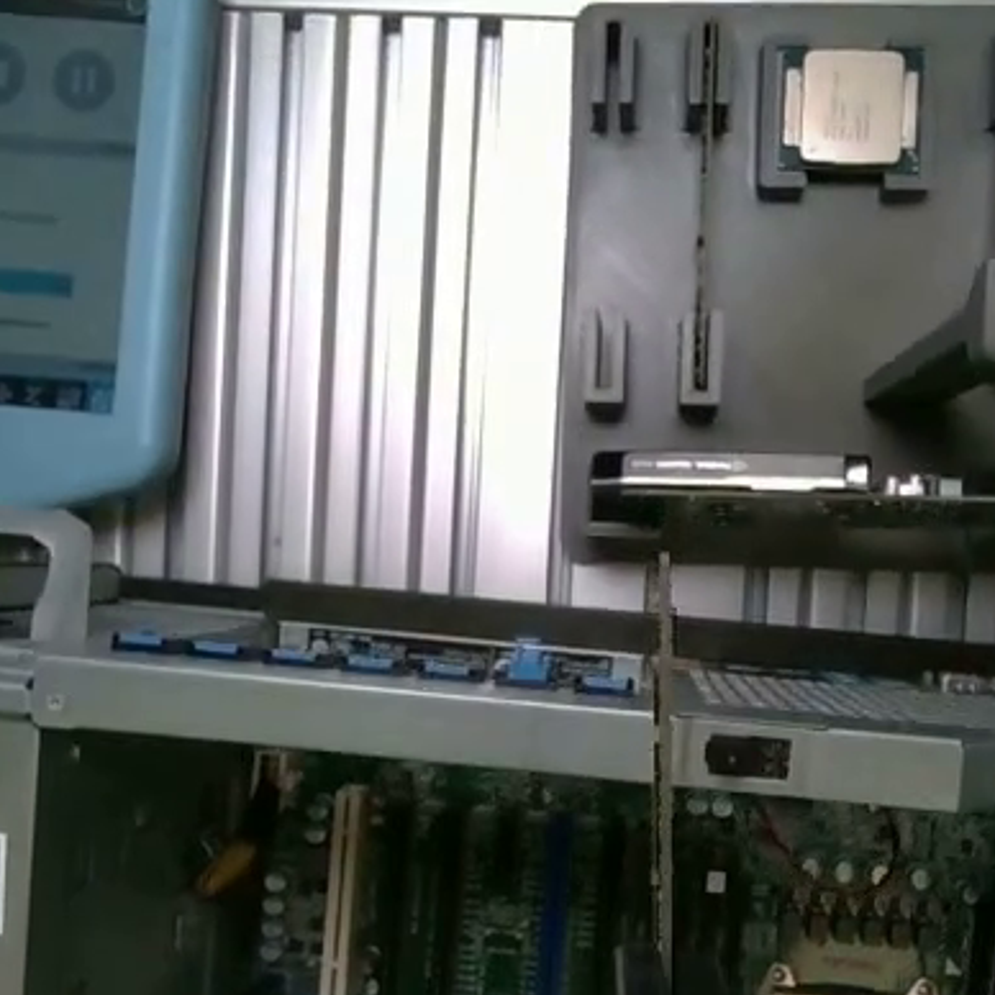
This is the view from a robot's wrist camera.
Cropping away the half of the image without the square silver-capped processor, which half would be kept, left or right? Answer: Right.
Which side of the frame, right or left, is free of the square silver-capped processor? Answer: Left.
